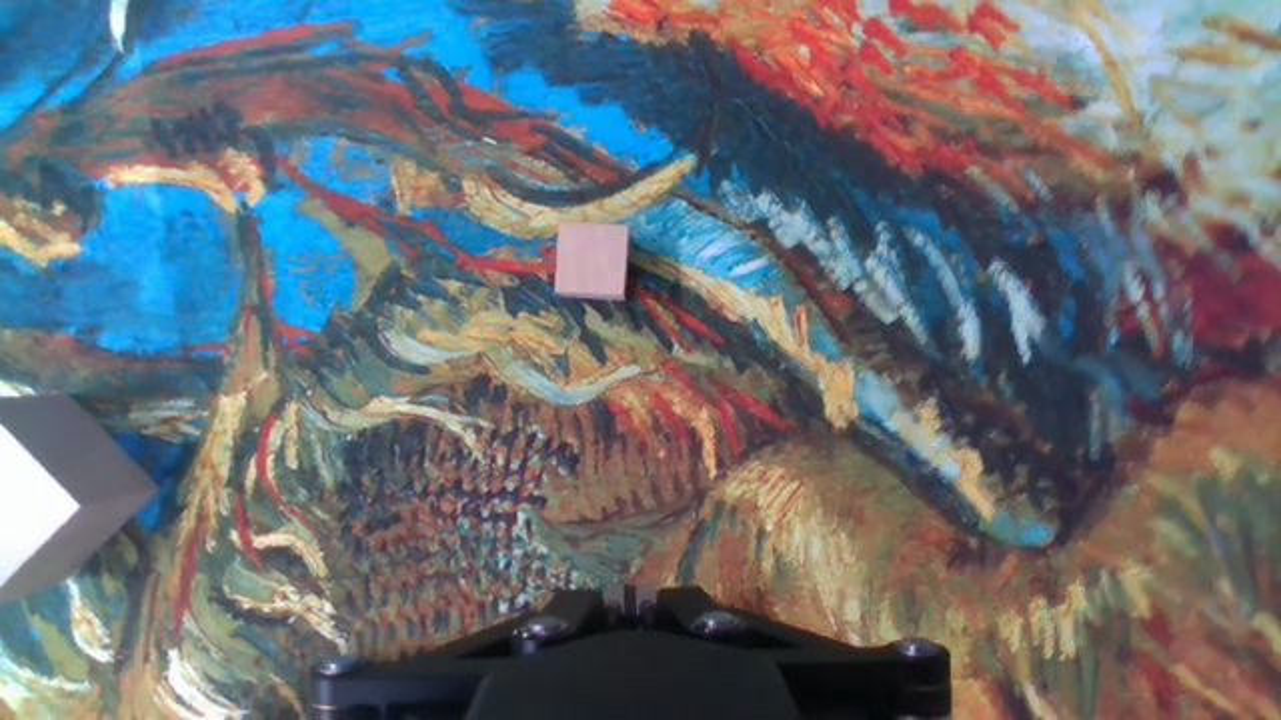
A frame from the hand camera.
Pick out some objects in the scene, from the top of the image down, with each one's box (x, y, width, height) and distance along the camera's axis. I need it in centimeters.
pink wooden cube: [554, 224, 74, 76]; 37.7 cm
white box: [0, 396, 156, 206]; 34.6 cm

